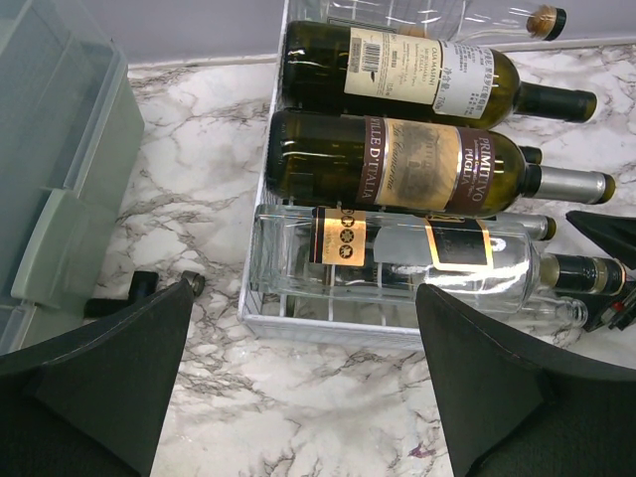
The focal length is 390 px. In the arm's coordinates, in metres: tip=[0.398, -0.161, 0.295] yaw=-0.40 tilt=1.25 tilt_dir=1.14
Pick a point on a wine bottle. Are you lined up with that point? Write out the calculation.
Wine bottle: pixel (361, 72)
Where the gripper would land if lowered vertically: (290, 357)
Offset right in the image ≈ 0.049 m
Offset up in the image ≈ 0.210 m
Image right, in the arm's axes = (cos(yaw), sin(yaw)) = (cos(-0.40), sin(-0.40)) = (0.921, -0.389)
Image up, in the arm's axes = (-sin(yaw), cos(yaw)) = (0.389, 0.921)
Move = offset right * image right + offset up * image up = 0.049 * (0.921, -0.389) + 0.210 * (0.389, 0.921) = (0.127, 0.174) m
Goal = tip + move = (0.398, -0.161) + (0.127, 0.174) = (0.525, 0.013) m
Distance to move = sqrt(0.127^2 + 0.174^2) = 0.215 m
Lined up (within 0.02 m)? 0.215 >= 0.02, so no
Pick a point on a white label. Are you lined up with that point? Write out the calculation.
White label: pixel (462, 94)
Where the gripper would land if lowered vertically: (290, 357)
Offset right in the image ≈ 0.138 m
Offset up in the image ≈ 0.200 m
Image right, in the arm's axes = (cos(yaw), sin(yaw)) = (cos(-0.40), sin(-0.40)) = (0.921, -0.389)
Image up, in the arm's axes = (-sin(yaw), cos(yaw)) = (0.389, 0.921)
Move = offset right * image right + offset up * image up = 0.138 * (0.921, -0.389) + 0.200 * (0.389, 0.921) = (0.205, 0.131) m
Goal = tip + move = (0.398, -0.161) + (0.205, 0.131) = (0.603, -0.030) m
Distance to move = sqrt(0.205^2 + 0.131^2) = 0.243 m
Lined up (within 0.02 m)? 0.243 >= 0.02, so no
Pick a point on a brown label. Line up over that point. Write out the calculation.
Brown label: pixel (478, 146)
Where the gripper would land if lowered vertically: (290, 357)
Offset right in the image ≈ 0.137 m
Offset up in the image ≈ 0.139 m
Image right, in the arm's axes = (cos(yaw), sin(yaw)) = (cos(-0.40), sin(-0.40)) = (0.921, -0.389)
Image up, in the arm's axes = (-sin(yaw), cos(yaw)) = (0.389, 0.921)
Move = offset right * image right + offset up * image up = 0.137 * (0.921, -0.389) + 0.139 * (0.389, 0.921) = (0.180, 0.075) m
Goal = tip + move = (0.398, -0.161) + (0.180, 0.075) = (0.578, -0.086) m
Distance to move = sqrt(0.180^2 + 0.075^2) = 0.195 m
Already lined up (within 0.02 m)? 0.195 >= 0.02, so no
